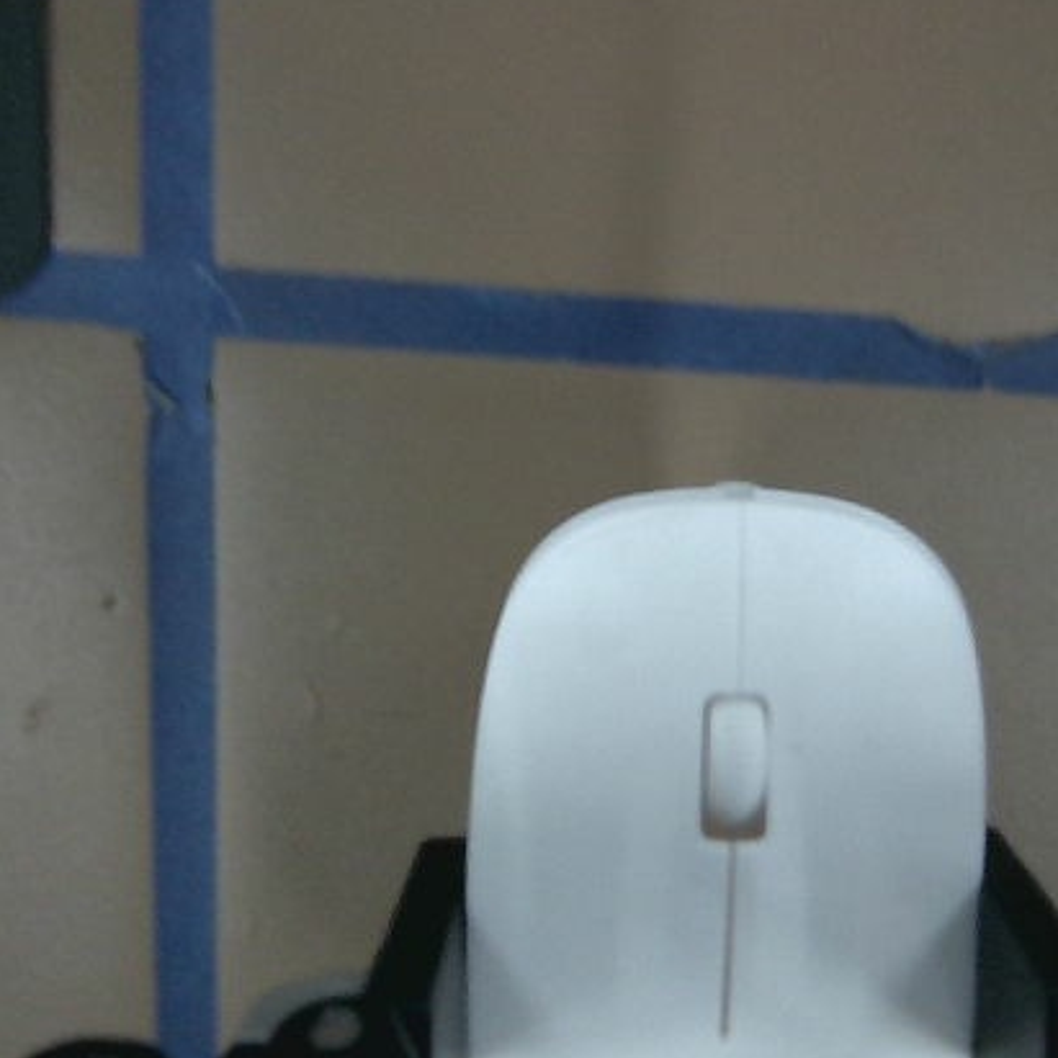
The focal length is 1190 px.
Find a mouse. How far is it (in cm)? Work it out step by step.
Location: (724, 879)
Edges: (474, 781), (984, 781)
Size in pixels = 984 − 474 = 510 px
Real size ≈ 5.7 cm
Distance from the camera = focal length × real size ÷ size in pixels = 1190 × 5.7 ÷ 510 = 13.3 cm
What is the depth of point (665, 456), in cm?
17.6
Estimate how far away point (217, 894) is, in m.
0.188
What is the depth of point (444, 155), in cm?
16.5
